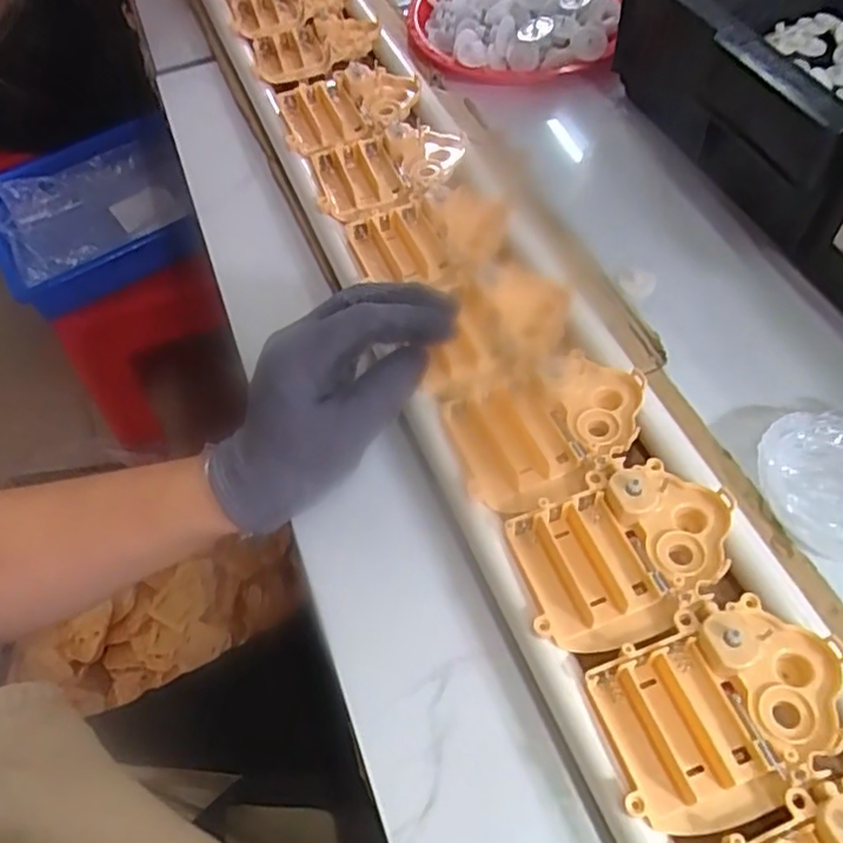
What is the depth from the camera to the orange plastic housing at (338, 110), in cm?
49.8
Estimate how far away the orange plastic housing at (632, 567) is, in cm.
31.2
